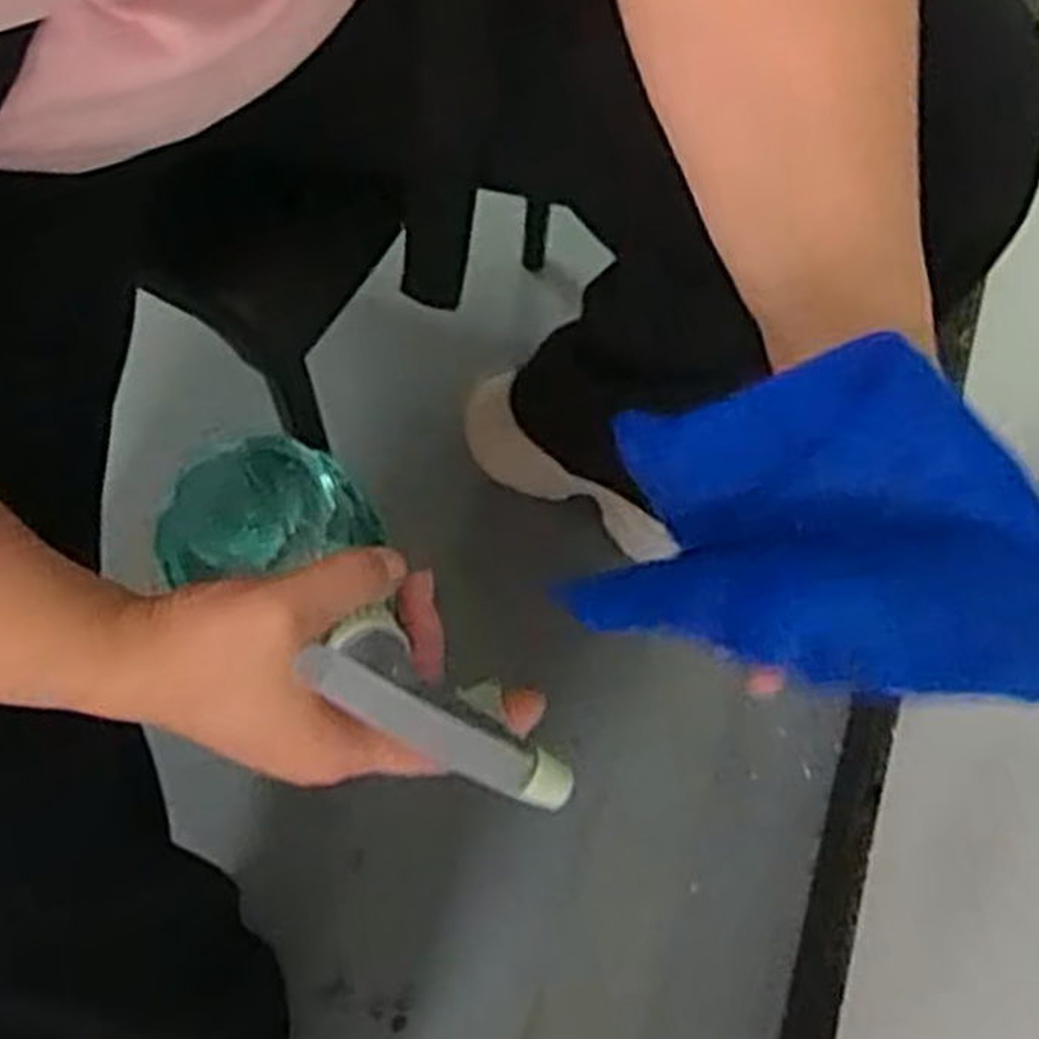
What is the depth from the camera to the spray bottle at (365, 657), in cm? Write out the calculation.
Edge pixels: (169, 490), (573, 785)
True size across the view: about 18.5 cm
Apparent size = sqrt((573 - 169)^2 + (785 - 490)^2) = 500 px
Focal length: about 1120 px
Depth = focal length * true size / apparent size = 1120 * 18.5 / 500 = 41.4 cm
